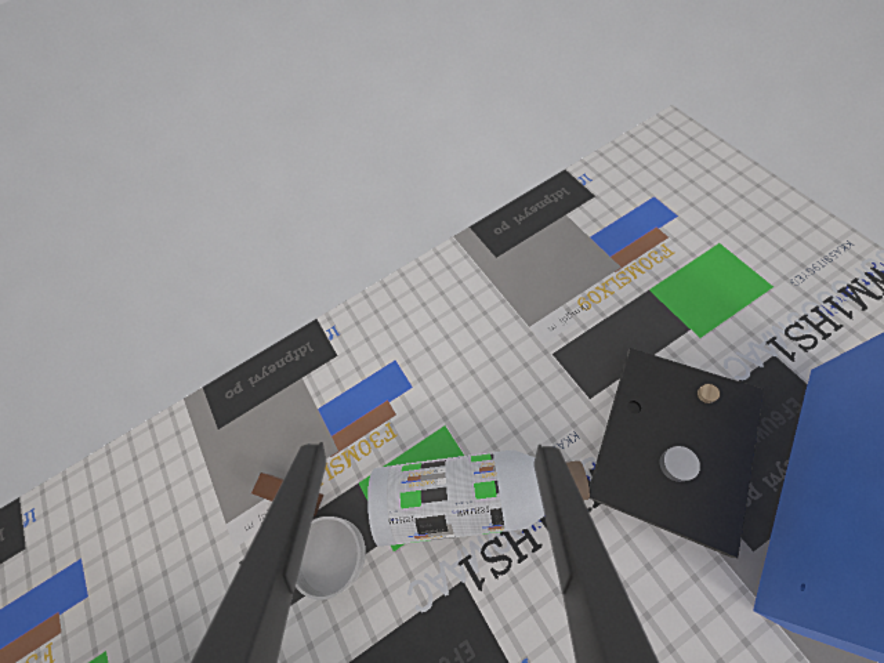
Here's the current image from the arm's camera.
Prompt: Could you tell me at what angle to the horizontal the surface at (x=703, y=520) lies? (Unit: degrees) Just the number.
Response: 0

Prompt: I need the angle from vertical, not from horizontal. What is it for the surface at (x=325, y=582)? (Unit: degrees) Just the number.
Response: 90

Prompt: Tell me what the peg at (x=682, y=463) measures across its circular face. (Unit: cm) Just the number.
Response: 2.6

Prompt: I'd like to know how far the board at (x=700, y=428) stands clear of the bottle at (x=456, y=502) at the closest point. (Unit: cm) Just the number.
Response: 0.8

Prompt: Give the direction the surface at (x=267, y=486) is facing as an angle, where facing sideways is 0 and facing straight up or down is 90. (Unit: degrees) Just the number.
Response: 90

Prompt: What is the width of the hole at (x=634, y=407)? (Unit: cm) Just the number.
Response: 1.2

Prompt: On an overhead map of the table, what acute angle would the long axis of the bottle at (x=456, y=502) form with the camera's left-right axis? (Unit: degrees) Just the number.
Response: 6

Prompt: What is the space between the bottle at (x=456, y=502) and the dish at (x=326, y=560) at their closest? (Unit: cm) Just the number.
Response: 2.0

